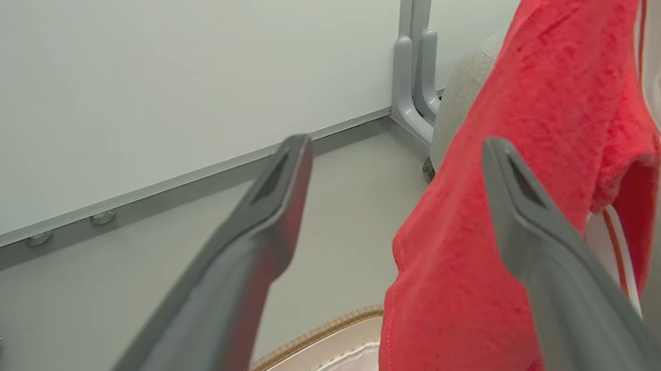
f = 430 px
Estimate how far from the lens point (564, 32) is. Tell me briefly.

Estimated at 0.136 metres.

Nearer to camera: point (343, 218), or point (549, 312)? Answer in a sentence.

Point (549, 312) is nearer the lens.

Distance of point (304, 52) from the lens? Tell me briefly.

About 0.714 metres.

